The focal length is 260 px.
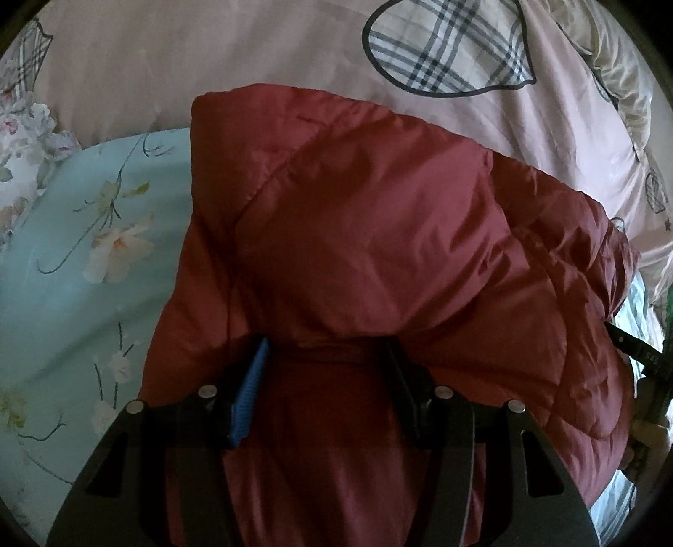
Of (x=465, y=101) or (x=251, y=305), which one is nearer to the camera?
(x=251, y=305)

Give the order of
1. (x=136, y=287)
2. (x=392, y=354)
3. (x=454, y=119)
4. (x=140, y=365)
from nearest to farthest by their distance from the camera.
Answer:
1. (x=392, y=354)
2. (x=140, y=365)
3. (x=136, y=287)
4. (x=454, y=119)

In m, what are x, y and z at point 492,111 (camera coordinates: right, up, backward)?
(0.177, 0.173, -0.190)

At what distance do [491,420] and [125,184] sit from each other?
11.75 inches

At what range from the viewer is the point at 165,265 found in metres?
0.164

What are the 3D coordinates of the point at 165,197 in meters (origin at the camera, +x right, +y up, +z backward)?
(-0.133, 0.065, -0.180)

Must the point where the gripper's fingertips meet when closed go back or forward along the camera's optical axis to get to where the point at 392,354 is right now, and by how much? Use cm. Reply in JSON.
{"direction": "back", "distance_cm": 3.2}

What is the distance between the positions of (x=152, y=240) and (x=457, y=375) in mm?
218

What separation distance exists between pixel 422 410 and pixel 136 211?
235 millimetres

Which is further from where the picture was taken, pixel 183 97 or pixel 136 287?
pixel 183 97

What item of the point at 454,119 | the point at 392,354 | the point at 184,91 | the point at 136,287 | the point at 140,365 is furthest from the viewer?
the point at 454,119

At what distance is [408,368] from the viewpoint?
0.292 ft

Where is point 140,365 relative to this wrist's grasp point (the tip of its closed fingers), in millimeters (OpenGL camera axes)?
(-122, -25, -2)

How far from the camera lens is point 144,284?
0.511 ft

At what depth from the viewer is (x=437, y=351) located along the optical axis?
0.358 ft

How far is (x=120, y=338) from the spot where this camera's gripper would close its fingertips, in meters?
0.143

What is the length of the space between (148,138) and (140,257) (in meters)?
0.144

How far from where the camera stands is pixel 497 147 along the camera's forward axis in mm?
225

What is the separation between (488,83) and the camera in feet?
0.536

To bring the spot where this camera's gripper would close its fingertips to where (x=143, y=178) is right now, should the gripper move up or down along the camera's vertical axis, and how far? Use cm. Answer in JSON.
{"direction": "up", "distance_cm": 12.4}

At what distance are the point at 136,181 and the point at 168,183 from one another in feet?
0.126

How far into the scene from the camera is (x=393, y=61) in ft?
0.532

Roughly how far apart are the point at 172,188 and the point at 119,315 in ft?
0.367

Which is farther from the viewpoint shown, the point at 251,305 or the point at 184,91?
the point at 184,91

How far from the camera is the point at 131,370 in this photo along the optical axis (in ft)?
0.424

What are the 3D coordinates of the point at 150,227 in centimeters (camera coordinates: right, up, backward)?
(-13.8, 3.8, -17.0)

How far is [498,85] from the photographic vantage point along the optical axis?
162 mm
